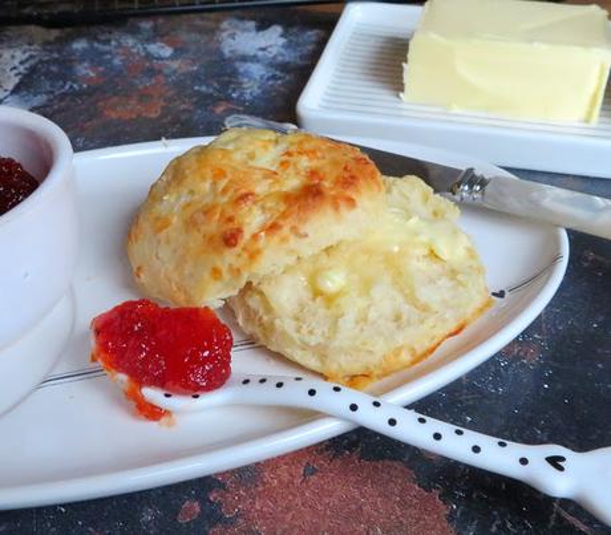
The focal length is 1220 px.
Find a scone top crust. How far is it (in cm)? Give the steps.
Pixel: (247, 211)
Edges: (130, 259), (372, 163)
Size in pixels = sqrt((372 - 130)^2 + (259 - 163)^2) = 260 px
Physical size ≈ 6.6 cm
Distance = focal length * physical size / size in pixels = 1220 * 6.6 / 260 = 31.0 cm
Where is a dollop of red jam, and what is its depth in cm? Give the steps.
Pixel: (162, 349)
Edges: (94, 339), (230, 360)
Size in pixels = sqrt((230 - 94)^2 + (360 - 339)^2) = 138 px
Physical size ≈ 3.2 cm
Distance = focal length * physical size / size in pixels = 1220 * 3.2 / 138 = 28.3 cm
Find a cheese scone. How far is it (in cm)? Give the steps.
Pixel: (372, 294)
Edges: (261, 341), (470, 246)
Size in pixels = sqrt((470 - 261)^2 + (341 - 246)^2) = 230 px
Physical size ≈ 5.7 cm
Distance = focal length * physical size / size in pixels = 1220 * 5.7 / 230 = 30.2 cm
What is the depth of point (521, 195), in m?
0.341
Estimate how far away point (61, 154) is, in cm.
29.3
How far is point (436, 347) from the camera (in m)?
0.299
